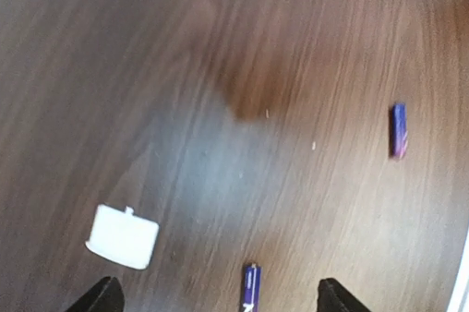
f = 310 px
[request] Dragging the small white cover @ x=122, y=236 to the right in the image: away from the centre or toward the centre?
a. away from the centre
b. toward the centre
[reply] b
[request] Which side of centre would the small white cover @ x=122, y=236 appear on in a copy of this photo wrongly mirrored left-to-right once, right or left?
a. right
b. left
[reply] a
